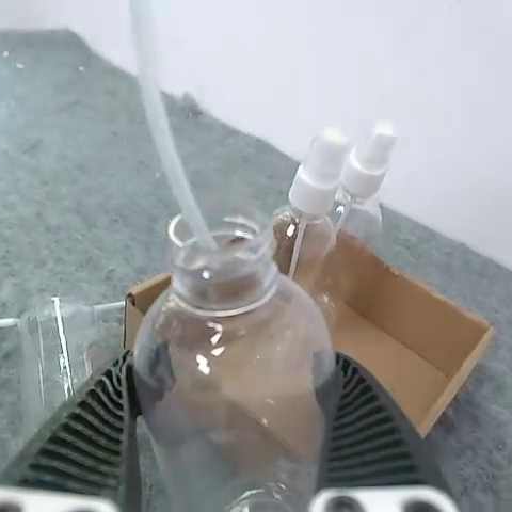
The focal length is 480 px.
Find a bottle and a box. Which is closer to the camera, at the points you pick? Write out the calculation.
Bottle: pixel (235, 370), depth ~ 9.6 cm
Box: pixel (415, 340), depth ~ 32.6 cm
Comparison: 9.6 < 32.6
Closer to the camera: bottle
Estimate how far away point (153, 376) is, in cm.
10.4
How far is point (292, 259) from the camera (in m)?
0.265
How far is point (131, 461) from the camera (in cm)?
9.2
